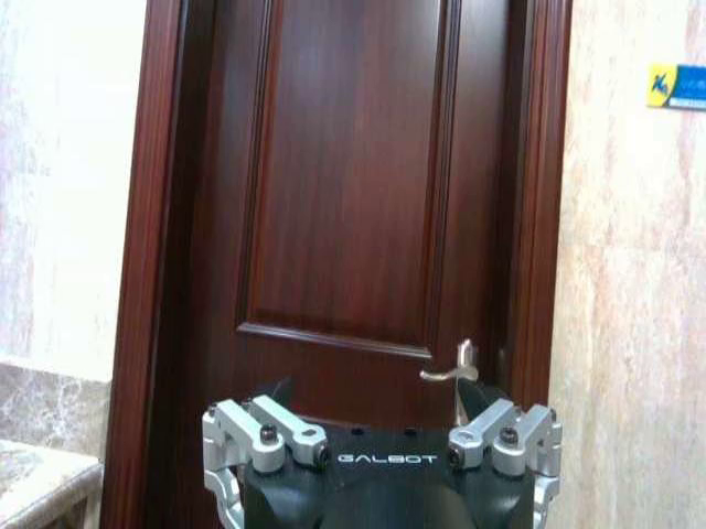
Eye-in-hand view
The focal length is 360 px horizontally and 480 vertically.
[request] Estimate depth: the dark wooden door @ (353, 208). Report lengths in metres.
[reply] Around 0.778 m.
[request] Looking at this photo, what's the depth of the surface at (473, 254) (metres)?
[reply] Around 0.755 m.
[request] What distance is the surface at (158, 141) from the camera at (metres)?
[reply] Around 0.685 m.
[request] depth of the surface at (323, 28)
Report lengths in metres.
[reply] Around 0.794 m.
